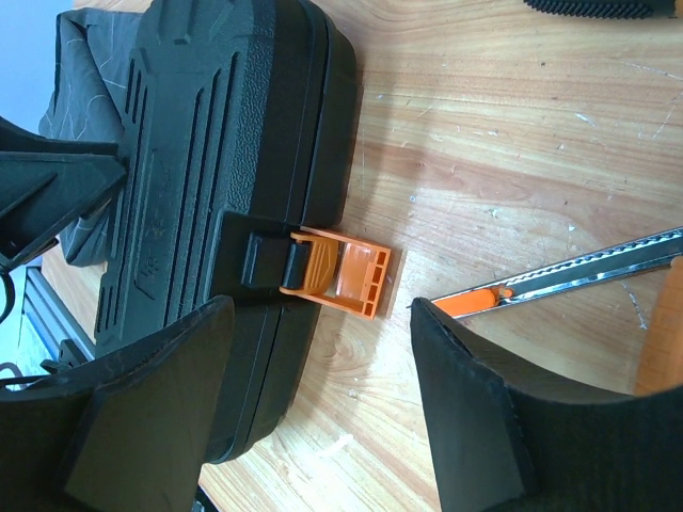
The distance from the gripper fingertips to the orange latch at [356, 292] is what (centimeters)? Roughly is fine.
About 6 centimetres.
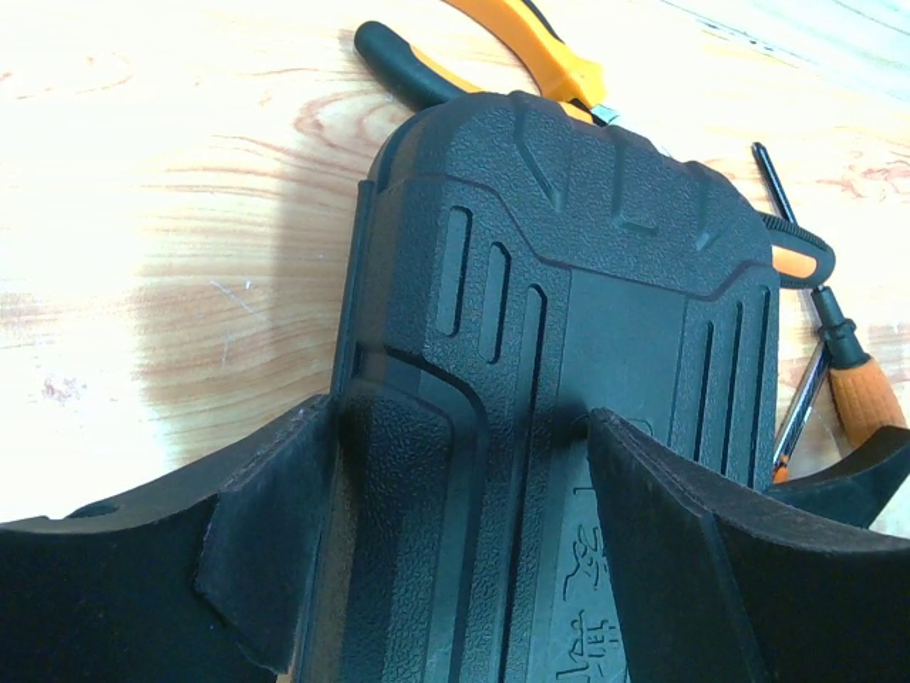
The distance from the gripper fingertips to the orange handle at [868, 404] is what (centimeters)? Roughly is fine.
About 24 centimetres.
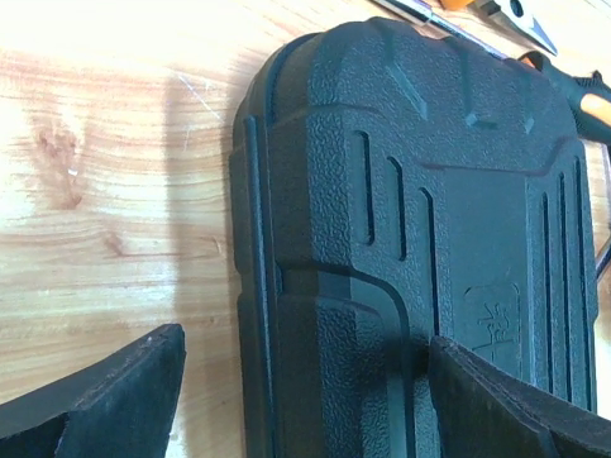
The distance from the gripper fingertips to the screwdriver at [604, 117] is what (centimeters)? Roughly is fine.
About 25 centimetres.
